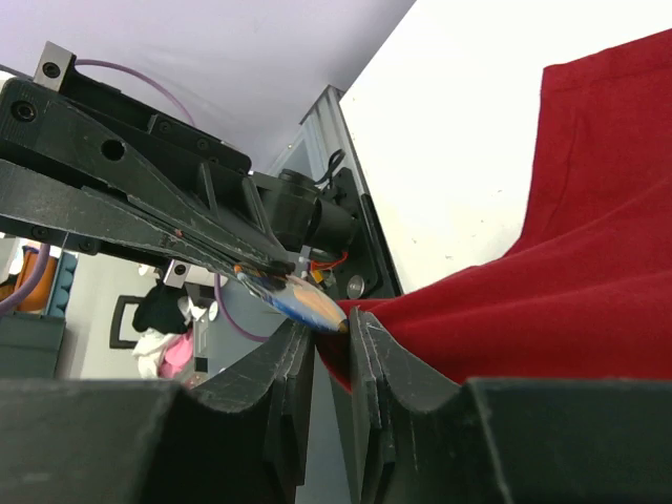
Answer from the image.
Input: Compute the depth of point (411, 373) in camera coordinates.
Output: 8.5 centimeters
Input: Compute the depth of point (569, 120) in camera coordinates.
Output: 32.9 centimeters
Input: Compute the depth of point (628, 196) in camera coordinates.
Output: 28.2 centimeters
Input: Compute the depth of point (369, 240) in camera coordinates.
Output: 49.9 centimeters
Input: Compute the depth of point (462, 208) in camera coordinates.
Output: 40.8 centimeters
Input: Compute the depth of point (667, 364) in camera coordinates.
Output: 22.7 centimeters
